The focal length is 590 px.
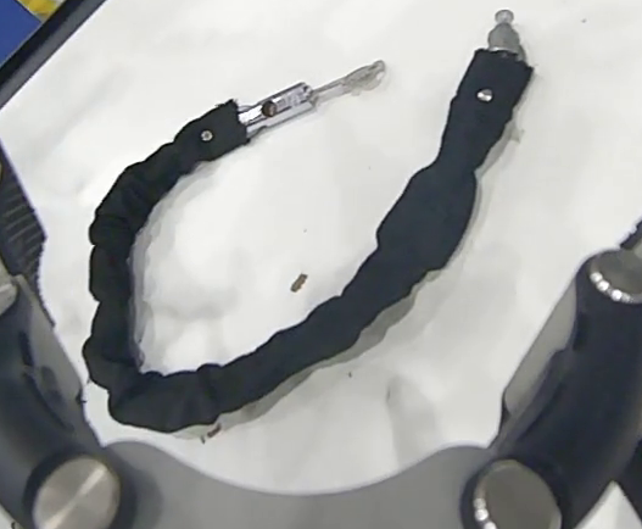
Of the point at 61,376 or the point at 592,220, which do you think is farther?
the point at 592,220

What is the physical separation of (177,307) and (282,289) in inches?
2.77

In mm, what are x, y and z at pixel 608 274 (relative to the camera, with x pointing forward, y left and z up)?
(81, -39, -2)

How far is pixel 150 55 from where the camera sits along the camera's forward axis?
0.52 m

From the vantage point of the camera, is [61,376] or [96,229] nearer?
[61,376]

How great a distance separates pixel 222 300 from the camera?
0.34 metres

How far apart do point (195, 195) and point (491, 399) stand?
23.1cm

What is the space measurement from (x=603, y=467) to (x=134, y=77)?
521 mm

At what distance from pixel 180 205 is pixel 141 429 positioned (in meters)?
0.14

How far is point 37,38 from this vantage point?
1291 millimetres

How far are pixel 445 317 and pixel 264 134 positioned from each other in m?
0.18

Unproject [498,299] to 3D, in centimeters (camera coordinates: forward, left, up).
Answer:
(26.4, -7.6, -1.5)

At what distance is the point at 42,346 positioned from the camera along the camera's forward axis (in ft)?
0.28

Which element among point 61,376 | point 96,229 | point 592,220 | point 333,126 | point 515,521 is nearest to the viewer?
point 515,521

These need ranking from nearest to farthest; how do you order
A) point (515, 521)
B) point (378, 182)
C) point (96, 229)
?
1. point (515, 521)
2. point (378, 182)
3. point (96, 229)

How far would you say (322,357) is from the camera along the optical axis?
286 mm

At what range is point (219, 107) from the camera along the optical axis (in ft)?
1.31

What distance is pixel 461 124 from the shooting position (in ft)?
0.97

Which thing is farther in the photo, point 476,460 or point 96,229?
point 96,229

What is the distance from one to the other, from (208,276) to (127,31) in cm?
35.0

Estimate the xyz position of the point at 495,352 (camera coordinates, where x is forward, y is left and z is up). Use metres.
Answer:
(0.256, -0.071, -0.036)

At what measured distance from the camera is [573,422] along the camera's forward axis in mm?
71

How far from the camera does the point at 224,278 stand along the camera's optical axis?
347 millimetres
